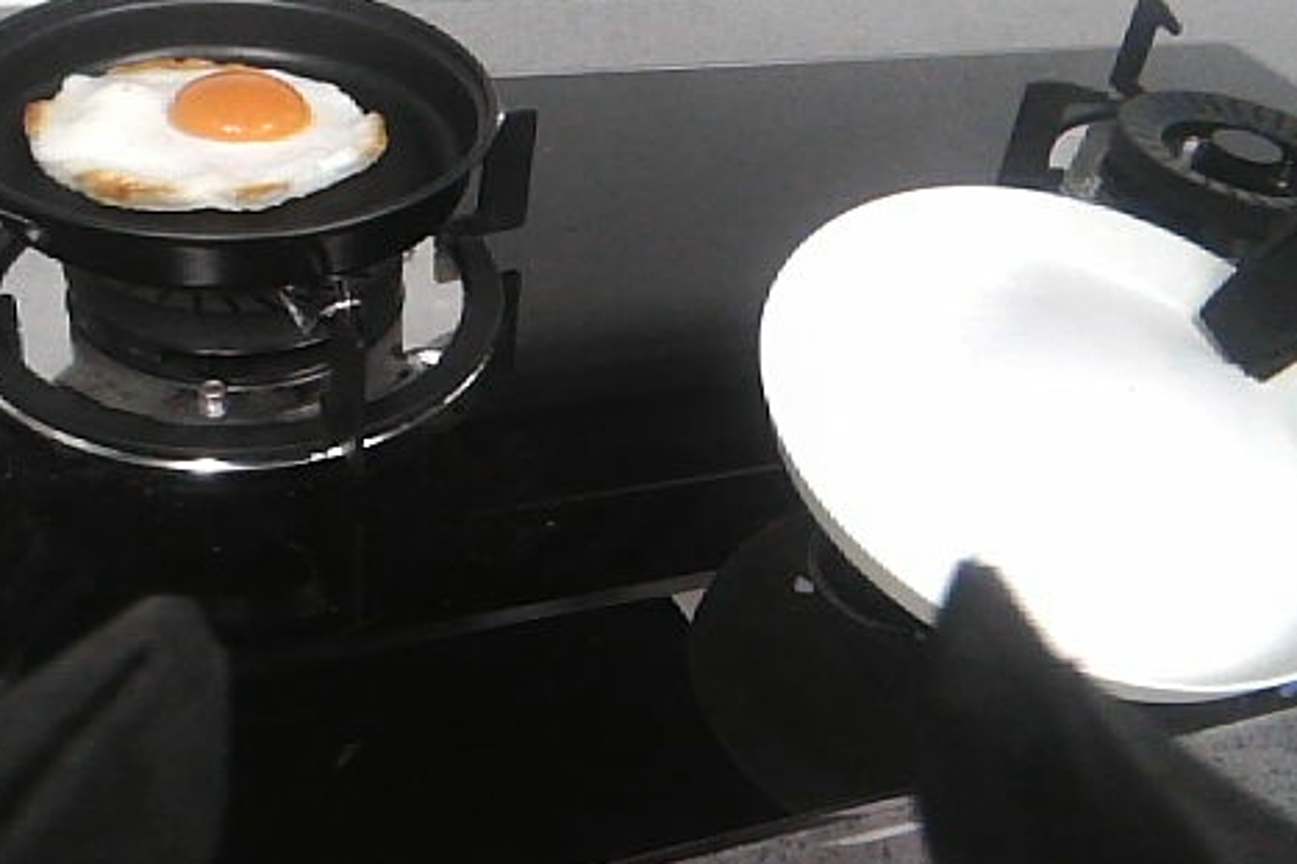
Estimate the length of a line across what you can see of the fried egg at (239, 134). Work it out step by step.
Physical size ~ 10.7 cm
Edges: (26, 134), (384, 134)
Size in the image = 384 - 26 = 358 px
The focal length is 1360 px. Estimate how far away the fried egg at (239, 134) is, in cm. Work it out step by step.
Depth = focal length * physical size / size in the image = 1360 * 10.7 / 358 = 40.6 cm
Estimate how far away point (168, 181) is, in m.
0.40
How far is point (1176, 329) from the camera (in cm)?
42.8
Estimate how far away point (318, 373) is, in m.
0.43
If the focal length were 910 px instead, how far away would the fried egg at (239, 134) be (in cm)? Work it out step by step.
Depth = focal length * physical size / size in the image = 910 * 10.7 / 358 = 27.2 cm
